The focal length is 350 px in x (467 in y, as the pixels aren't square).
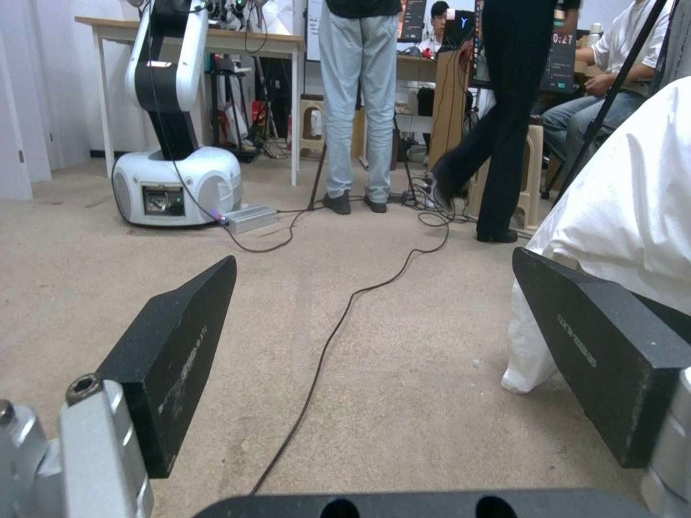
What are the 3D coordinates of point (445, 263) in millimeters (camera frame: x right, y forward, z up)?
(404, 1427, -20)

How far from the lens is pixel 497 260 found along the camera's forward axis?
4.841ft

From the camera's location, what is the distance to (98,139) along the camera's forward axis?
2.625 metres

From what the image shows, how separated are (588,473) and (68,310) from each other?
1306 mm

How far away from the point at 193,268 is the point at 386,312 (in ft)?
2.289

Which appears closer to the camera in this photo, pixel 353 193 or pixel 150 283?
pixel 150 283

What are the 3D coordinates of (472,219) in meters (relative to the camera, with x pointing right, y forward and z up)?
(0.694, 1.928, 0.155)

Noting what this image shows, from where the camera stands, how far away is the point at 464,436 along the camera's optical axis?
2.313 ft

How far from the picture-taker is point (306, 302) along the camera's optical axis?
1.102 metres

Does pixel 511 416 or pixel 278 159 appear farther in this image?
pixel 278 159

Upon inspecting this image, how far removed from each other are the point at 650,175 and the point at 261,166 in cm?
248.1

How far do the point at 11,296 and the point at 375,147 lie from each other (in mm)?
1562

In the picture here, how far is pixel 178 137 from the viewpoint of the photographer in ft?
5.047

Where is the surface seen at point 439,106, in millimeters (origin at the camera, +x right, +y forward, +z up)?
(657, 2480, 808)

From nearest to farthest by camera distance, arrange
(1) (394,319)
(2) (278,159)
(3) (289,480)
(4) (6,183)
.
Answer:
(3) (289,480) → (1) (394,319) → (4) (6,183) → (2) (278,159)

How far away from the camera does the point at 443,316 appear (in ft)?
3.569

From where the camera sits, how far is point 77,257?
1.255 meters

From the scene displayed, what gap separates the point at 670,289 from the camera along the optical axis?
20.08 inches

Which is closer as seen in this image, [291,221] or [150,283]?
[150,283]

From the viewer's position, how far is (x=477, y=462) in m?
0.653

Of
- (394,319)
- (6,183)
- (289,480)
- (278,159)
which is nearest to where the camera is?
(289,480)

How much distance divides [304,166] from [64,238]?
1687mm

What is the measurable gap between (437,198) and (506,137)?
1.757ft
